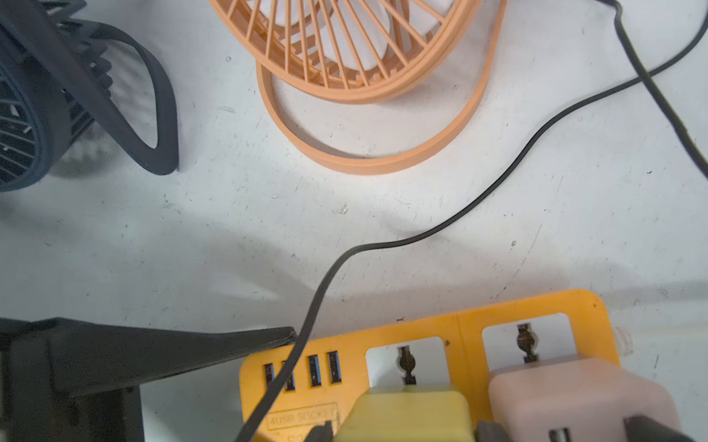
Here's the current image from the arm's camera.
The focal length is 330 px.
(1) Estimate the depth separation of the orange fan at <349, 20> relative to the yellow adapter at <399, 430>. No need to be exact. Reply in plain English.
Solution: Roughly 3 inches farther from the camera.
(2) Compute the depth difference, the point at <479, 108> minus the orange power strip at <465, 338>. No need to be exact. Reply in plain English.
Solution: 2 inches behind.
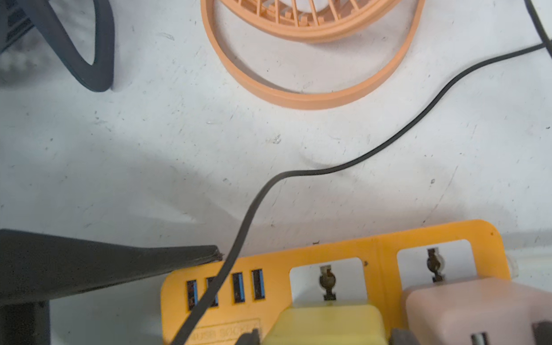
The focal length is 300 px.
(3) Estimate the depth separation of the point at <287, 61> relative to the point at <89, 269>. No need to be exact. Reply in plain English.
Solution: Roughly 3 inches farther from the camera.
(4) Compute the depth difference, the point at <212, 3> minus the point at <264, 272>. No need to be exact. Reply in plain English.
Solution: 2 inches behind.
